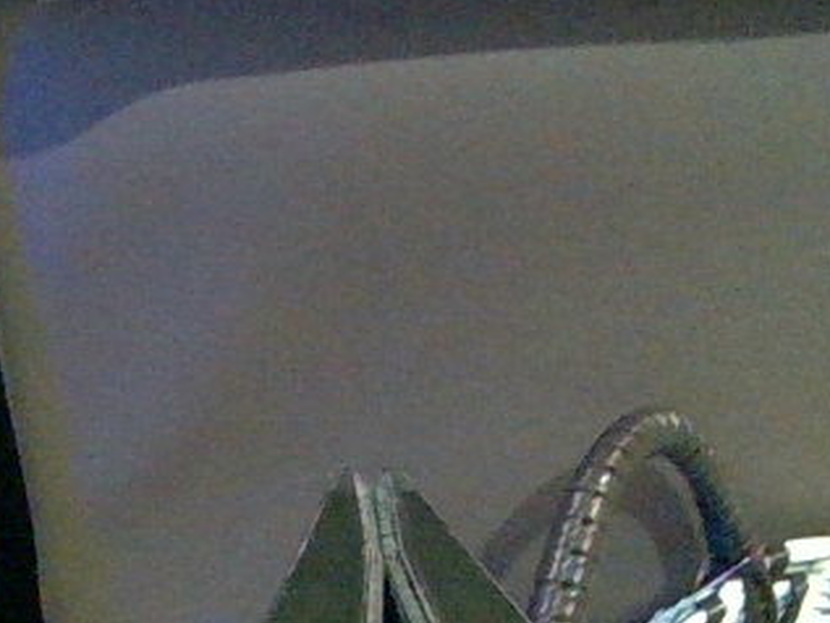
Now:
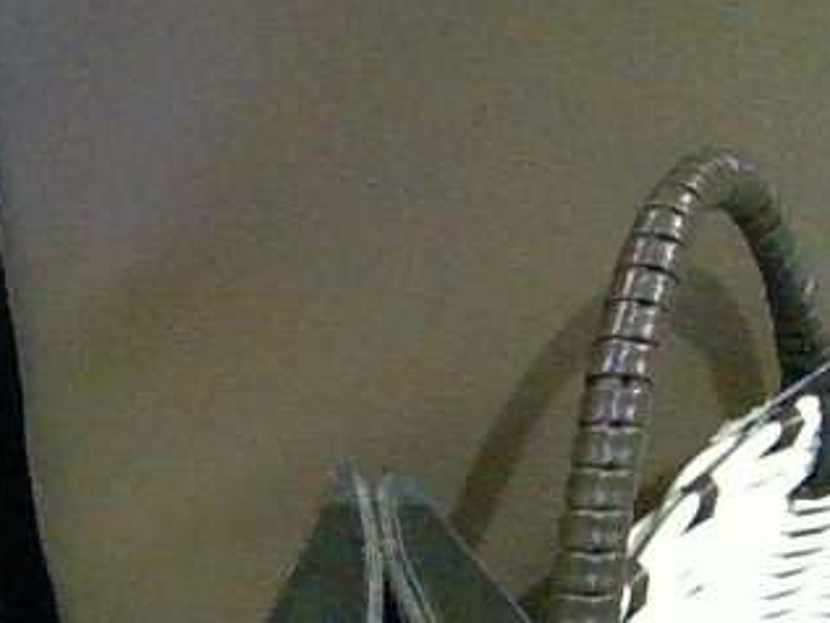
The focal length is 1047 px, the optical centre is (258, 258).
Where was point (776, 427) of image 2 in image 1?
[702, 616]
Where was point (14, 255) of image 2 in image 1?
[31, 449]
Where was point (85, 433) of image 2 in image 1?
[95, 591]
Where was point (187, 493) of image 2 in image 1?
out of view
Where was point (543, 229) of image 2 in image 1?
[503, 429]
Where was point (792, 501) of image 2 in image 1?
out of view
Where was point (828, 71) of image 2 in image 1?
[751, 303]
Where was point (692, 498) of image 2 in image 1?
out of view
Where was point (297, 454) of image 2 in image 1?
hidden
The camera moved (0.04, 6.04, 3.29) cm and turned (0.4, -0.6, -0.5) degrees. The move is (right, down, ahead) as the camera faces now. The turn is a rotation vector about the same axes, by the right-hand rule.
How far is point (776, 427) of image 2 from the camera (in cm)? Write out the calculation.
Match in image 1: (702, 616)
Lens distortion: small
Without the rotation = (702, 616) rotated by (-0.4, 0.6, 0.5) degrees = (713, 630)
Shift in y = 630 - 427 = 203 px
Pixels from centre = 630 - 258 = 372 px
Depth = (focal length * move down - pixels from centre * move ahead) / shift = (1047 * 6.04 - 372 * 3.29) / 203 = (6323.88 - 1223.88) / 203 = 5100 / 203 = 25.1 cm
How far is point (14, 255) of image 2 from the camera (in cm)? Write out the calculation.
Match in image 1: (31, 449)
Lens distortion: small
Without the rotation = (31, 449) rotated by (-0.4, 0.6, 0.5) degrees = (40, 454)
Shift in y = 454 - 255 = 199 px
Pixels from centre = 454 - 258 = 196 px
Depth = (focal length * move down - pixels from centre * move ahead) / shift = (1047 * 6.04 - 196 * 3.29) / 199 = (6323.88 - 644.84) / 199 = 5679.04 / 199 = 28.5 cm
